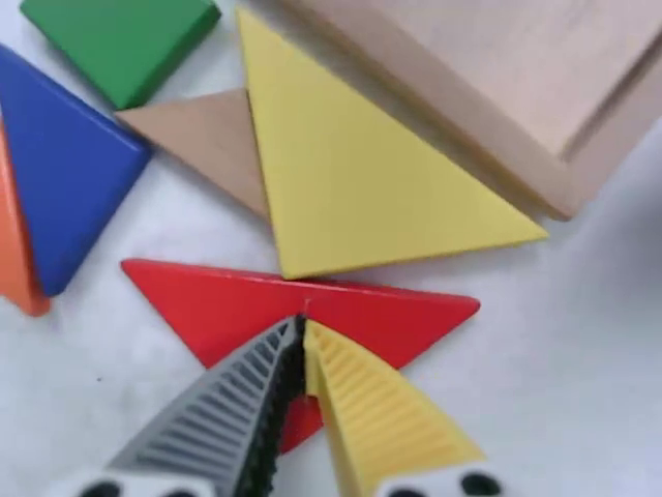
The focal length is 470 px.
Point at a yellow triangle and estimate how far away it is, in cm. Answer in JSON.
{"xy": [362, 196], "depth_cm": 11.6}
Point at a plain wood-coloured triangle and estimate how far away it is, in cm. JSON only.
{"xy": [205, 132], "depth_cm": 12.1}
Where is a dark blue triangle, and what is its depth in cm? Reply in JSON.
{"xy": [77, 161], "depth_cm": 12.2}
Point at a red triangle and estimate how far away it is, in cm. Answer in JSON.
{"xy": [217, 308], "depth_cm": 12.5}
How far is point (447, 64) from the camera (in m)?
0.117
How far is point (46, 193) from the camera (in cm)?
12.3
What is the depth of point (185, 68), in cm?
12.4
